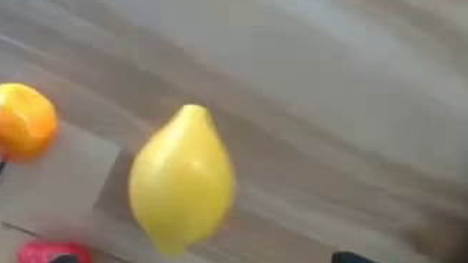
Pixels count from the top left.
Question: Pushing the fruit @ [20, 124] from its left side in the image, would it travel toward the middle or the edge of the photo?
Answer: the middle

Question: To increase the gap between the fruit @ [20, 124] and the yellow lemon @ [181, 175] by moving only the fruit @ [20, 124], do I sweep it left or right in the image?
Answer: left

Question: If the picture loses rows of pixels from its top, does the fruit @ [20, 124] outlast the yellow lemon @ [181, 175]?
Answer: no

